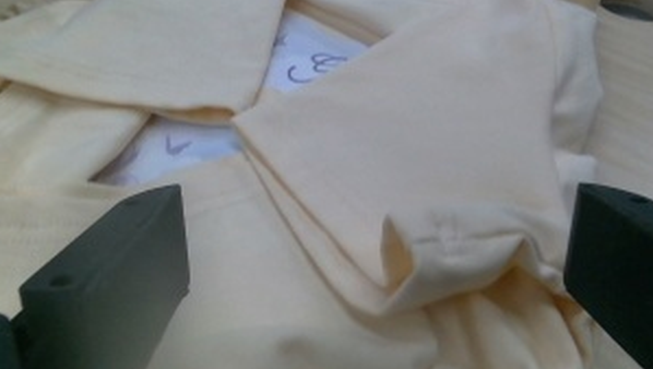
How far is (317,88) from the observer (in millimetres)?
218

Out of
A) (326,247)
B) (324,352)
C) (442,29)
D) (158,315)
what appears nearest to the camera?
(158,315)

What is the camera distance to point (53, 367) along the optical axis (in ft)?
0.203

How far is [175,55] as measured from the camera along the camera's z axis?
241 mm

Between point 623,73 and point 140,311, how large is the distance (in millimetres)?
259

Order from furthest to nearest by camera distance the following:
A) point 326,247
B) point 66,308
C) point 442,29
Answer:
point 442,29, point 326,247, point 66,308

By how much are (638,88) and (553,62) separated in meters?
0.067

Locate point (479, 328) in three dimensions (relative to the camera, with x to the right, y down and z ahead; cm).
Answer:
(4.9, 4.6, 15.0)

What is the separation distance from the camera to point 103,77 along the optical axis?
0.223 meters

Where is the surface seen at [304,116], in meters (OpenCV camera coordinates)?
(-0.010, -0.030, 0.210)

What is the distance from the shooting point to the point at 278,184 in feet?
0.647

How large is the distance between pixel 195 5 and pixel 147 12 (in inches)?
1.03

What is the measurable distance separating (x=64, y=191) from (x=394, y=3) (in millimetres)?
184

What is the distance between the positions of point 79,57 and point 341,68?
4.94 inches

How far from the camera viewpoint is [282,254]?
0.176 metres

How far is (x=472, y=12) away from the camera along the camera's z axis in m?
0.240

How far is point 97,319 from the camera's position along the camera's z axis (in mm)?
63

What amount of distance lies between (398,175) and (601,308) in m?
0.120

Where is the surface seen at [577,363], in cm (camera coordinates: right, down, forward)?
(7.1, 5.1, 13.4)

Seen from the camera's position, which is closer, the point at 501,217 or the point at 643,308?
the point at 643,308

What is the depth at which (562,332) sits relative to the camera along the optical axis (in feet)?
0.467

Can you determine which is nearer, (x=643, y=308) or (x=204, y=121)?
(x=643, y=308)
